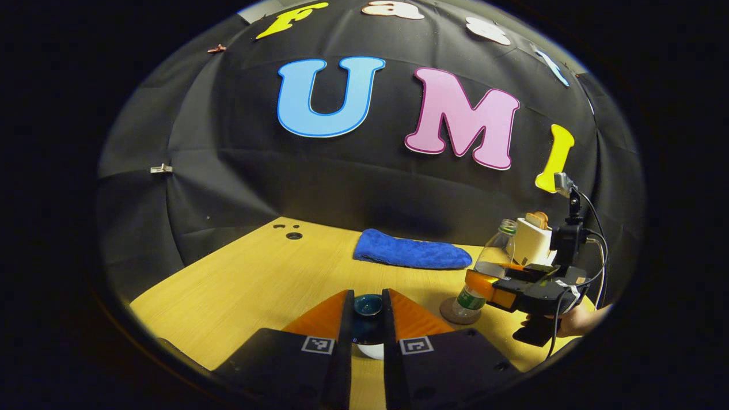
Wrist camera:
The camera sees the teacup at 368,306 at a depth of 4.7 in.
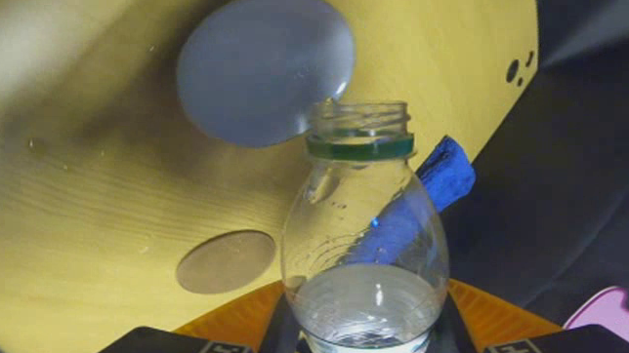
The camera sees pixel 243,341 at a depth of 3.4 in.
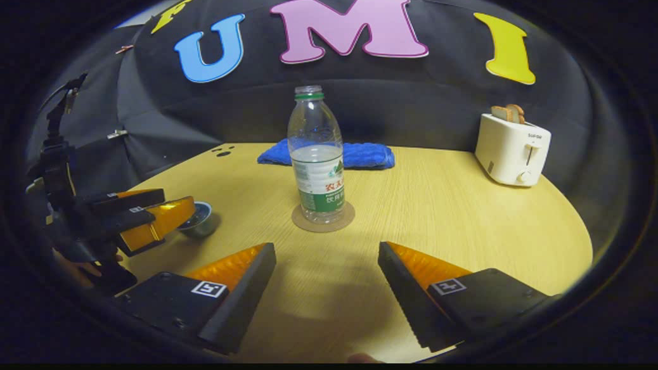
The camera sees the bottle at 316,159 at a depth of 8.4 in.
